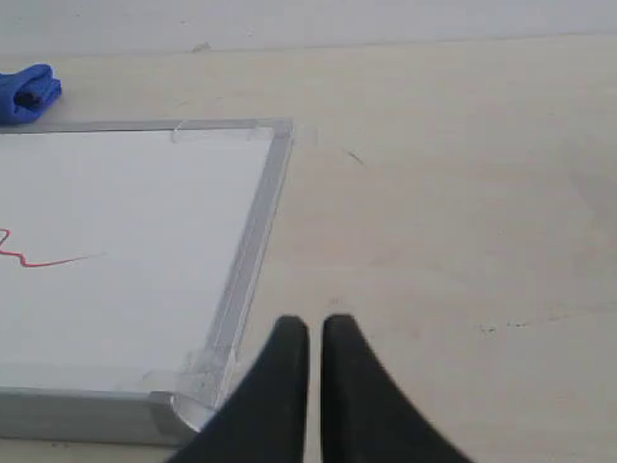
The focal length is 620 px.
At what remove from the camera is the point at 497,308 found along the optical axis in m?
0.35

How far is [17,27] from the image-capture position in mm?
694

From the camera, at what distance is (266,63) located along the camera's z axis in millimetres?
637

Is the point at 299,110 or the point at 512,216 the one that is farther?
the point at 299,110

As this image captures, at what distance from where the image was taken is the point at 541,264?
369 mm

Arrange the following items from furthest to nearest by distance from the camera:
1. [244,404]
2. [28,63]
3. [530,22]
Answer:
[28,63] > [530,22] > [244,404]

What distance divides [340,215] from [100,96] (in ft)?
1.05

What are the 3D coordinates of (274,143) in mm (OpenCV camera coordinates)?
(-28, -73, 508)

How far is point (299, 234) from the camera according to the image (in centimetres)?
41.7

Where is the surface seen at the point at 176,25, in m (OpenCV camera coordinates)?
(-0.143, -0.223, 0.666)

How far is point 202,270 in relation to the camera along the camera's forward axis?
398 millimetres

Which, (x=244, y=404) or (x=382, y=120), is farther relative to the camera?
(x=382, y=120)

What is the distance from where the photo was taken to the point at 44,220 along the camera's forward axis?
459mm

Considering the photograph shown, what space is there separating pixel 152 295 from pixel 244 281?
0.06m

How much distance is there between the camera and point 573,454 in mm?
279

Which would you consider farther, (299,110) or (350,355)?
(299,110)

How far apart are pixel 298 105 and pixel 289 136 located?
0.06 meters

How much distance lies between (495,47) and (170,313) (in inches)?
16.87

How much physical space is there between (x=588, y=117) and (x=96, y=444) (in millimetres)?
418

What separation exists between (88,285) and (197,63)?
0.33m

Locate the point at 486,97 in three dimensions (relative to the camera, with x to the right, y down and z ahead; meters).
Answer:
(0.155, -0.117, 0.534)

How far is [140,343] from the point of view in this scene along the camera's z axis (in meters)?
0.36

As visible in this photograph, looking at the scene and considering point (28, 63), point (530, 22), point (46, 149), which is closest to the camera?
point (46, 149)
